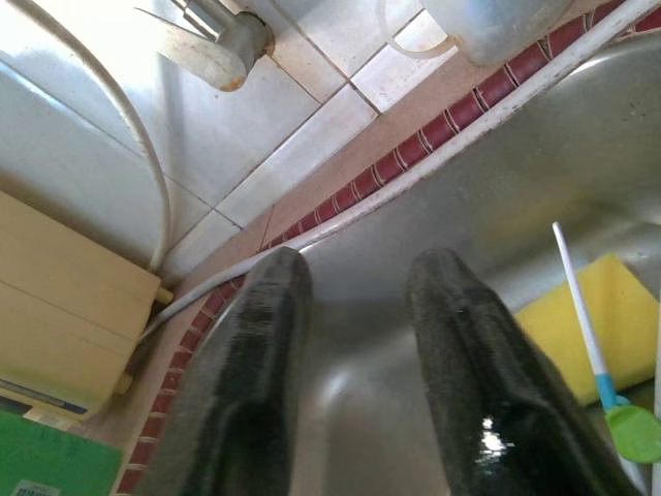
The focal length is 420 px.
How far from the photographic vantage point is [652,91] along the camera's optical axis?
0.592 feet

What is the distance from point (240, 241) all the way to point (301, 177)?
94 millimetres

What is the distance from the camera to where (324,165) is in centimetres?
35.5

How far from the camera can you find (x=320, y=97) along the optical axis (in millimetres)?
323

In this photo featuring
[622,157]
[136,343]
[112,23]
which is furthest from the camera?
[136,343]

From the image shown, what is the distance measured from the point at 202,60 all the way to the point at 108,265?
0.940 feet

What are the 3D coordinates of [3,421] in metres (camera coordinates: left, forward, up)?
(0.225, 0.286, -0.124)

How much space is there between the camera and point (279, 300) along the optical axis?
0.243 ft

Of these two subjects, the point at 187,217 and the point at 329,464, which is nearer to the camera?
the point at 329,464

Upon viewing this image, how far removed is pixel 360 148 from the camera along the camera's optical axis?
31.8cm

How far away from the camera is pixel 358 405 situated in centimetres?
38.4

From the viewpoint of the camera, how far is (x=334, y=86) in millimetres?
316

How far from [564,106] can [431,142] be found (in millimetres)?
71

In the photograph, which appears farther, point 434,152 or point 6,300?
point 6,300

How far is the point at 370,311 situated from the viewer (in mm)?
346

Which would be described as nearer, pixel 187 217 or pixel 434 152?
pixel 434 152

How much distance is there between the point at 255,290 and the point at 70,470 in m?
0.32

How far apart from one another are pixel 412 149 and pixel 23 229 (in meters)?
0.37

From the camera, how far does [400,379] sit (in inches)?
14.35

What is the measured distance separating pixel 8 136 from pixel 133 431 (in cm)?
29.3

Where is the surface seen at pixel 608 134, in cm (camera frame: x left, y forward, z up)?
(-13.8, 20.5, 5.3)

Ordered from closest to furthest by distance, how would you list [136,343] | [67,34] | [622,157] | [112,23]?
[622,157] → [67,34] → [112,23] → [136,343]

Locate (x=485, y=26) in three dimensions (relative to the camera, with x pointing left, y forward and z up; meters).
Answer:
(-0.082, 0.218, 0.113)
